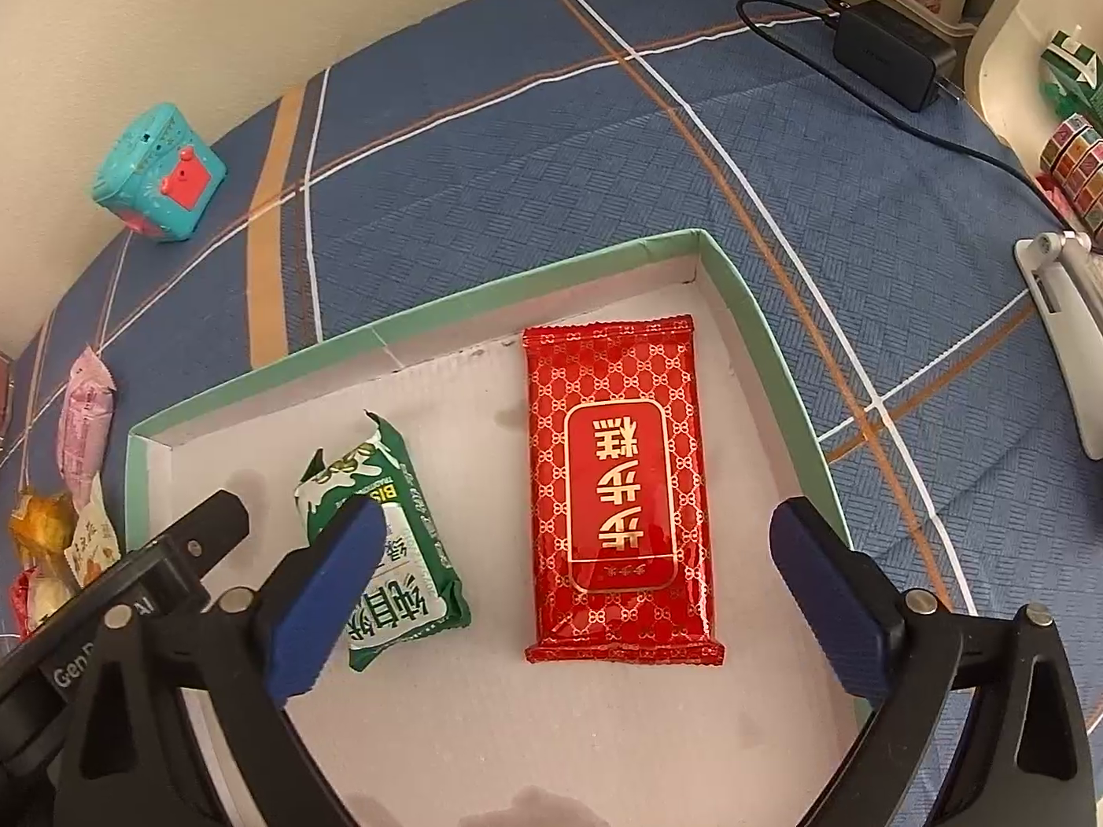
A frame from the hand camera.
How wide do my fingers need to spread to hold the red packet at (619, 523)?
5.2 centimeters.
Guess how far the green biscuit packet at (414, 597) is from the lens.
12.5 centimeters.
